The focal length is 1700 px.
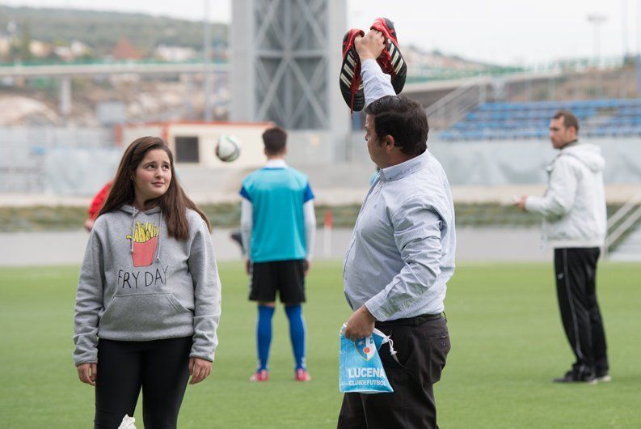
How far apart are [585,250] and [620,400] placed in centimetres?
145

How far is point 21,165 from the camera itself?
61.7 m

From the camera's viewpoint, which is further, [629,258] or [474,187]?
[474,187]

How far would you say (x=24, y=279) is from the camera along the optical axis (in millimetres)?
32718

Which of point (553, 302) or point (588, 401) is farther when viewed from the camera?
point (553, 302)

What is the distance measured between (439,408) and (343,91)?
494 centimetres

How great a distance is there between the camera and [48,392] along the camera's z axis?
13531 mm

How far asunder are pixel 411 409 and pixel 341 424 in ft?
1.67

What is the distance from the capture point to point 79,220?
1812 inches

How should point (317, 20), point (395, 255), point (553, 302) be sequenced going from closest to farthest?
point (395, 255) < point (553, 302) < point (317, 20)

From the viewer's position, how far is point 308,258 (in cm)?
1458

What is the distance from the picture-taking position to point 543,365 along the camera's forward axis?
15582mm

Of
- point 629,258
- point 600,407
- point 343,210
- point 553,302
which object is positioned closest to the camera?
point 600,407

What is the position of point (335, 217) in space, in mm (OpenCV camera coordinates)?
(451, 83, 49827)

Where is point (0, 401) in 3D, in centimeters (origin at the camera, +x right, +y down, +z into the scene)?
(-244, 142, 1290)

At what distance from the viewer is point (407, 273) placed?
6.75 meters

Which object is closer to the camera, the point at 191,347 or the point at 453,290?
the point at 191,347

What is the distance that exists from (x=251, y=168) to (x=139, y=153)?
55.9 metres

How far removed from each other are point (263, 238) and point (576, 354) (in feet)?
8.94

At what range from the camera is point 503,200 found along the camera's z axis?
55839 mm

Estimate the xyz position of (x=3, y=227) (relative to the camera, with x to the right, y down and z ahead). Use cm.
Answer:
(-774, 33, 4143)

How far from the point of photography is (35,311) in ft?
77.5

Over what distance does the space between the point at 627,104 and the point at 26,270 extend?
119ft
